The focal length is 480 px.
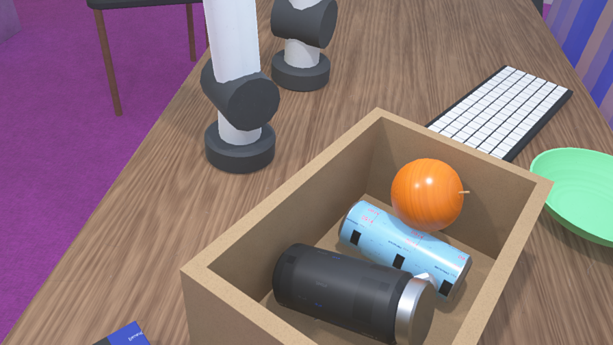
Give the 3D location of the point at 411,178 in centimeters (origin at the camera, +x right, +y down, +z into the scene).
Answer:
(10.2, 0.6, 46.5)

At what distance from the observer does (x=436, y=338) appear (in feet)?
1.500

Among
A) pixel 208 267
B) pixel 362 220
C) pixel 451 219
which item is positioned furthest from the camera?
pixel 362 220

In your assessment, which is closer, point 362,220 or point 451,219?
point 451,219

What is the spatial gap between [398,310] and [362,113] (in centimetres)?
43.3

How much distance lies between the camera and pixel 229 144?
613 millimetres

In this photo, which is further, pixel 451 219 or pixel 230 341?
pixel 451 219

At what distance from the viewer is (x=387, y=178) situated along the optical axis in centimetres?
57.4

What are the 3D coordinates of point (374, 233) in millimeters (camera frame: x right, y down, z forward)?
(70, 62, 493)

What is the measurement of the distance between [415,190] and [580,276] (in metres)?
0.237

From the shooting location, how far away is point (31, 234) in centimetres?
141.0

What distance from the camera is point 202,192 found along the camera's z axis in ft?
1.939

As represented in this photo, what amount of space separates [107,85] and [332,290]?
194.8cm

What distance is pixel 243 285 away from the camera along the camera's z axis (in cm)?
42.4

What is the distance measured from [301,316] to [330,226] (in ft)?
0.396

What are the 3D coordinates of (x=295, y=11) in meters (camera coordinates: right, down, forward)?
(-0.017, -0.244, 0.727)

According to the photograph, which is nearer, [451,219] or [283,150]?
[451,219]

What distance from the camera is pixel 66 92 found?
2006mm

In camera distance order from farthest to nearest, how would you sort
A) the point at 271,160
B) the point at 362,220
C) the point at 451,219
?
the point at 271,160
the point at 362,220
the point at 451,219

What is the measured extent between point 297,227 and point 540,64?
723mm

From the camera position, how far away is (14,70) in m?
2.109

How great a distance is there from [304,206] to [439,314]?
6.86 inches

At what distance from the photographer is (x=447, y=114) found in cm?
74.3
